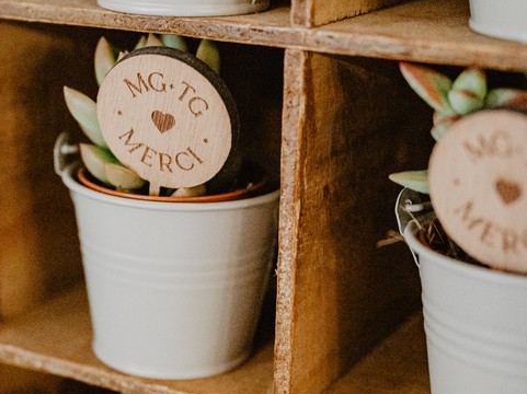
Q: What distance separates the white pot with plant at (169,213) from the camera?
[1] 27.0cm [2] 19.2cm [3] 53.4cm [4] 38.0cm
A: [3]
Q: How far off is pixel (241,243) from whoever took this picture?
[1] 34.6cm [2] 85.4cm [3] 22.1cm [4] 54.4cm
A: [4]
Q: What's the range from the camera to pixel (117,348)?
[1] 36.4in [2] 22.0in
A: [2]
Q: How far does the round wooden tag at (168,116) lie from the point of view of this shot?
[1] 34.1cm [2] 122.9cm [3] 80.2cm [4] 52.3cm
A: [4]
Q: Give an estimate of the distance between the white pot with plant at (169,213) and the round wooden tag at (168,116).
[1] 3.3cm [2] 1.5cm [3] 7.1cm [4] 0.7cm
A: [1]
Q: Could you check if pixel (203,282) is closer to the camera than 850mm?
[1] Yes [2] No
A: [1]
